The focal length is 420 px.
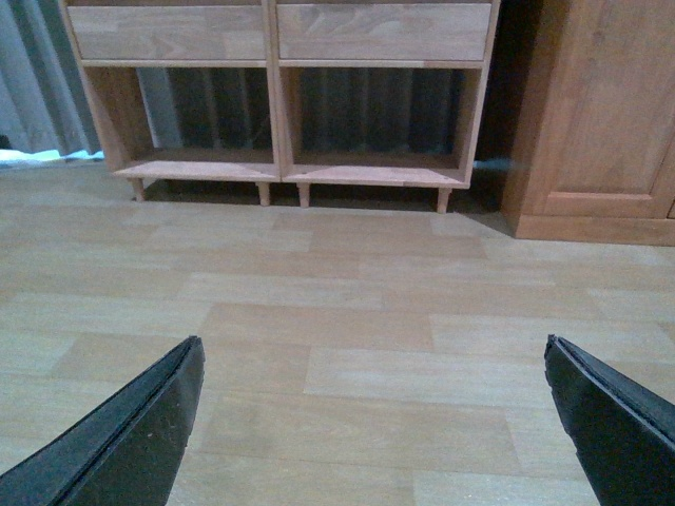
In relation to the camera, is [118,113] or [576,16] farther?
[118,113]

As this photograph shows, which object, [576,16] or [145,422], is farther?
[576,16]

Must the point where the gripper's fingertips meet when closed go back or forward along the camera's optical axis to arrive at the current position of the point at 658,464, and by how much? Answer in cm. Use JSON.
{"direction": "back", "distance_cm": 3.0}

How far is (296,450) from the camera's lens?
0.649 meters

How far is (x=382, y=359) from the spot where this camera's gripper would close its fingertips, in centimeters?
74.0

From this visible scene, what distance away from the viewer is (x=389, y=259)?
111.0 cm

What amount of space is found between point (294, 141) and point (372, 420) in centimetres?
96.7

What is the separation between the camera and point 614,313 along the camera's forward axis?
929 millimetres

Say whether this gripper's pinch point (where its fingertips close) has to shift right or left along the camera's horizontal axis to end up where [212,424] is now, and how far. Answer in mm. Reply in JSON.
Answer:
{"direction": "left", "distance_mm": 214}

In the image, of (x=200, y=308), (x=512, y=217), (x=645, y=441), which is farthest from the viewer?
(x=512, y=217)

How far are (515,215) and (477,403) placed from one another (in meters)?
0.668

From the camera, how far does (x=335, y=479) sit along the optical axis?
2.006 feet

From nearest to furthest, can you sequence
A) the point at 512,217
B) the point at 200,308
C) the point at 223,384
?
the point at 223,384, the point at 200,308, the point at 512,217

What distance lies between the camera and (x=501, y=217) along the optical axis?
1.315 metres

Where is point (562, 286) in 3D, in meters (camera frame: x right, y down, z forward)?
(0.546, 0.069, 1.014)

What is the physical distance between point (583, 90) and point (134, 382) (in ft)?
3.874

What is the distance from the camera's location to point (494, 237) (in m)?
1.209

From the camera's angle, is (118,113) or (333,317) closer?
(333,317)

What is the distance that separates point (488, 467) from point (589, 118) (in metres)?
0.858

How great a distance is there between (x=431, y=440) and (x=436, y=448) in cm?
1.5

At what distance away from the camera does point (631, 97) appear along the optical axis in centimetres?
98.2

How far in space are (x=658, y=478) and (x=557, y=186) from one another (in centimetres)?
119.0

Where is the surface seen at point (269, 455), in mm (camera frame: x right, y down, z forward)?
(-105, 304, 641)

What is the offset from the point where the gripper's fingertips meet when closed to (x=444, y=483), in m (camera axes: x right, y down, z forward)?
(0.147, 0.305, 0.504)

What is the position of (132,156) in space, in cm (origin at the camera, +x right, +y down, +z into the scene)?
(-70.8, -35.0, 143.8)

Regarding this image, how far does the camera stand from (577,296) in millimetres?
978

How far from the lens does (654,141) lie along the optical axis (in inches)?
40.34
